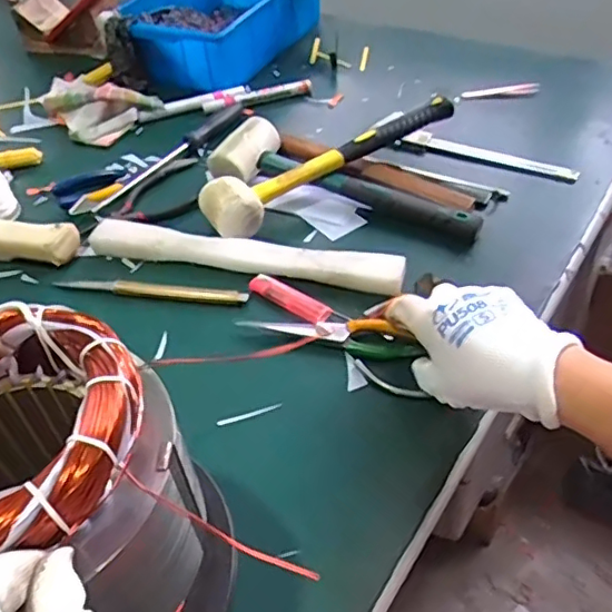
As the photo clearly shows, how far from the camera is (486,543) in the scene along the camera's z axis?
1.179 m

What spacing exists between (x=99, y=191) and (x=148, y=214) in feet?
0.222

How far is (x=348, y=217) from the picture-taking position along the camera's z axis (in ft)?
2.072

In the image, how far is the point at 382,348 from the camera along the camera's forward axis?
1.645 ft

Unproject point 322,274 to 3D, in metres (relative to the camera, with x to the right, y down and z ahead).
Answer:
(0.014, -0.028, 0.557)

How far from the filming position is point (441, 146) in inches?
28.13

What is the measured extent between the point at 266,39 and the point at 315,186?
1.114 feet

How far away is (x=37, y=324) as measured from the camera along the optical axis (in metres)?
0.302

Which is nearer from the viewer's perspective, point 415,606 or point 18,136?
point 18,136

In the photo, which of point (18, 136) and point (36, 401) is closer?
point (36, 401)

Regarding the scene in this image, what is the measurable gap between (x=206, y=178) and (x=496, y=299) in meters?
0.387

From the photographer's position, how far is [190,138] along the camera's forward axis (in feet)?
2.431

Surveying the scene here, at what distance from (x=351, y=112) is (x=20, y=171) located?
1.342ft

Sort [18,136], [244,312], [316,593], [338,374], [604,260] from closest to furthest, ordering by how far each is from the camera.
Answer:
[316,593], [338,374], [244,312], [18,136], [604,260]

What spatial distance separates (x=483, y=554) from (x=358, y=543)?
872 millimetres

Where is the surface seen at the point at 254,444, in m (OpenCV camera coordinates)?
(-0.037, 0.099, 0.451)

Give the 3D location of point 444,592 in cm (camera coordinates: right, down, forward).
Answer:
(23.9, 49.5, 109.2)

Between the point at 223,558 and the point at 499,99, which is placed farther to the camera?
the point at 499,99

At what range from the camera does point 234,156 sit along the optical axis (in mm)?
647

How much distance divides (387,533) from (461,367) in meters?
0.117

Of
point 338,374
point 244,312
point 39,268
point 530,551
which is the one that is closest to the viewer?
point 338,374

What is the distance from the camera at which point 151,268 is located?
23.70 inches

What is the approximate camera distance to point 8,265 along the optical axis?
61.4cm
